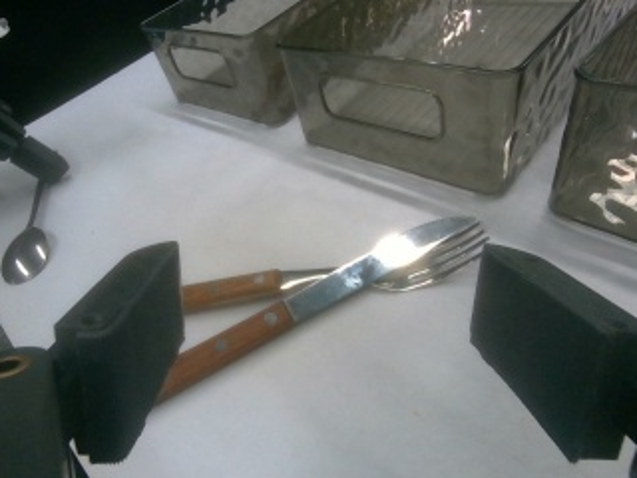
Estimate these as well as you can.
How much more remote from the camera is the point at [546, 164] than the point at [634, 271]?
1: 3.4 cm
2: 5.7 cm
2
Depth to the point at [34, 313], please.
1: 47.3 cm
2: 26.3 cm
2
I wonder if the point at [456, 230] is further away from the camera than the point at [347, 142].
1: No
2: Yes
1
